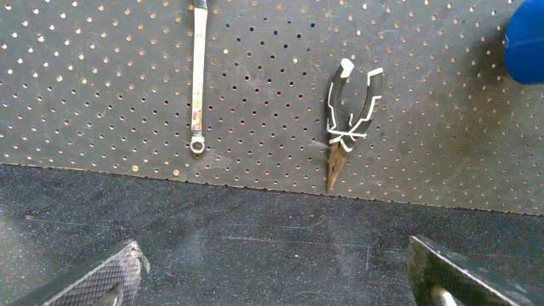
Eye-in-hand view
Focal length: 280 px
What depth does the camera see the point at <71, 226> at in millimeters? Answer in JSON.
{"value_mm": 280}
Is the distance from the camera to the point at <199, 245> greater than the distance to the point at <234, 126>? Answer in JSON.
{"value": false}
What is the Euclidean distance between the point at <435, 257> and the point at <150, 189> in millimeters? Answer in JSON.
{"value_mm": 327}
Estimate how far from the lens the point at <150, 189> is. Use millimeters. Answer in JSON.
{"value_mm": 344}
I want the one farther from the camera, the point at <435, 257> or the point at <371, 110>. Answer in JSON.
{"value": "point at <371, 110>"}
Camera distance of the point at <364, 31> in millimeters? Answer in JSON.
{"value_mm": 302}
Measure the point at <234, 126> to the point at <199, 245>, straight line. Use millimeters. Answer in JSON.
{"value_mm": 144}
